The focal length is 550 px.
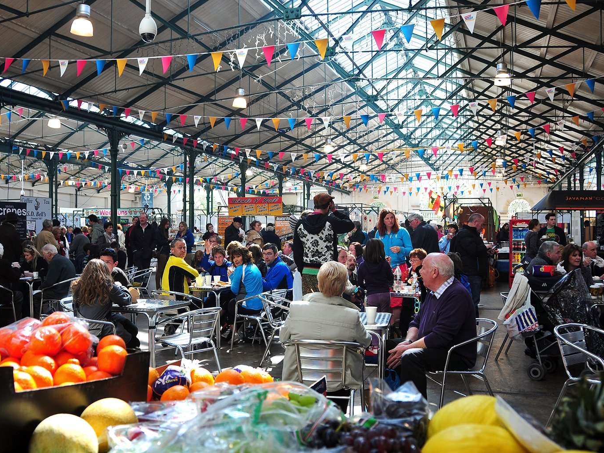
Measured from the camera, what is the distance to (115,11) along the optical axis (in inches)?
379

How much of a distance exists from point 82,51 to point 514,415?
11.1 metres

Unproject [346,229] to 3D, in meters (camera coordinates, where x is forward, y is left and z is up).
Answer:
(5.53, -0.45, -0.03)

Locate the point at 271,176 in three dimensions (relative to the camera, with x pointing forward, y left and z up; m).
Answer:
(33.51, 1.90, 3.06)

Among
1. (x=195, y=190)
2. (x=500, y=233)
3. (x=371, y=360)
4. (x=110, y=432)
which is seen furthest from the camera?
(x=195, y=190)

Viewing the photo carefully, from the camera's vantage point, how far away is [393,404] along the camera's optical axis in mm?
1053

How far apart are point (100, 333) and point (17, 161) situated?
2578 centimetres

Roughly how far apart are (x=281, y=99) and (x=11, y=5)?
956 cm

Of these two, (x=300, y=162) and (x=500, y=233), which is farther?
(x=300, y=162)

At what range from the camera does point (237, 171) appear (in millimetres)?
31690

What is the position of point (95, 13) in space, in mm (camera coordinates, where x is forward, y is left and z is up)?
(9479, 3588, 3695)

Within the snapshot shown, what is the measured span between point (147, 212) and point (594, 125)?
23139 millimetres

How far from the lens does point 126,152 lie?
2401 centimetres

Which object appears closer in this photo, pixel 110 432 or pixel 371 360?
pixel 110 432

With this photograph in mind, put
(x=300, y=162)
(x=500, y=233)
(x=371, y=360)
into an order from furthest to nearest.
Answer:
(x=300, y=162) > (x=500, y=233) > (x=371, y=360)

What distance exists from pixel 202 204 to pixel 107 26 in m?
28.8

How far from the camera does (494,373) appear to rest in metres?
5.58

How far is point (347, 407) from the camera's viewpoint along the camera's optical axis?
3213 millimetres

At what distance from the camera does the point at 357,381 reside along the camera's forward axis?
3.37 m

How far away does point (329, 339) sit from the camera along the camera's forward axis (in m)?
3.33

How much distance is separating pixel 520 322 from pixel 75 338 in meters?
4.79

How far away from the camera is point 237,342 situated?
7107mm
